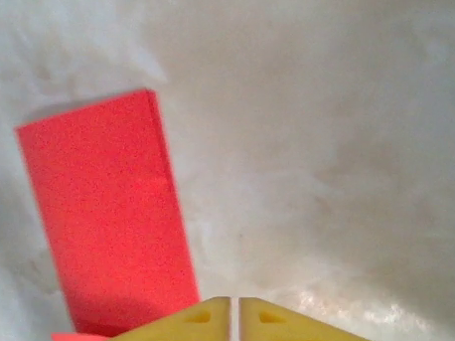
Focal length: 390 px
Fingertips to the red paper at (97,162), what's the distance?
0.094 meters in a straight line.
